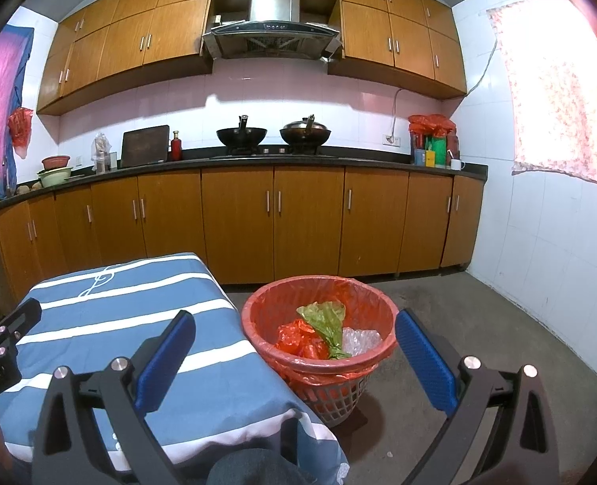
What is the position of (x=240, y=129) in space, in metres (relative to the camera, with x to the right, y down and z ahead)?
(-0.317, -0.620, 1.206)

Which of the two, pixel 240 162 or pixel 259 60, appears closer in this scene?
pixel 240 162

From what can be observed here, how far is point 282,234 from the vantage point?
1.305 metres

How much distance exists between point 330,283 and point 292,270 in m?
0.867

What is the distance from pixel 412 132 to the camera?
1674 millimetres

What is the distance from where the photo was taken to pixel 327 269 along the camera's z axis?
1.420 metres

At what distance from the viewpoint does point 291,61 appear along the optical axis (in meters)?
1.478

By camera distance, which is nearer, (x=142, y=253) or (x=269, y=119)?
(x=142, y=253)

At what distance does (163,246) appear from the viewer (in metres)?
1.218

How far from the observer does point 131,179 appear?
3.523ft

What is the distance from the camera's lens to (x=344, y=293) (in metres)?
0.521

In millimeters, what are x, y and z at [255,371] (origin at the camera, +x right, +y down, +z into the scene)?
(-54, 162, 272)

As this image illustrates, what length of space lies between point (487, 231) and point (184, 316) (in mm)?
1938

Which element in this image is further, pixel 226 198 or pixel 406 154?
pixel 406 154

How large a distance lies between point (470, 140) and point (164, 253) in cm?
231.0

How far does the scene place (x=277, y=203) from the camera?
4.105ft

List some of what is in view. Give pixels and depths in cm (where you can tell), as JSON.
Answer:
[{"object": "crumpled red plastic bag", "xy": [300, 339], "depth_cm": 40.6}, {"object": "red-lined waste basket", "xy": [258, 324]}, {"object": "cutting board", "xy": [145, 145], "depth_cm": 145.6}, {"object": "dark countertop", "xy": [337, 159], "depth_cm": 121.0}, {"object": "red bottle", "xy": [176, 145], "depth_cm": 148.2}, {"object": "range hood", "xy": [272, 27]}]

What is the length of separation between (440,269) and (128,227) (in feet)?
7.152
